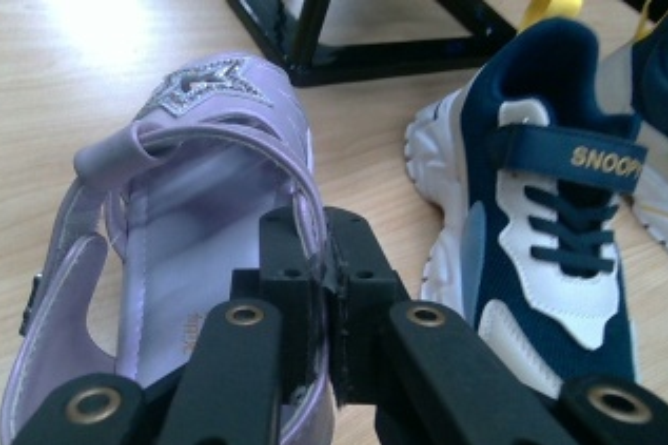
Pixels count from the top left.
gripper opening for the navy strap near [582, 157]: 2.0 cm
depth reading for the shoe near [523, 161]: 19.5 cm
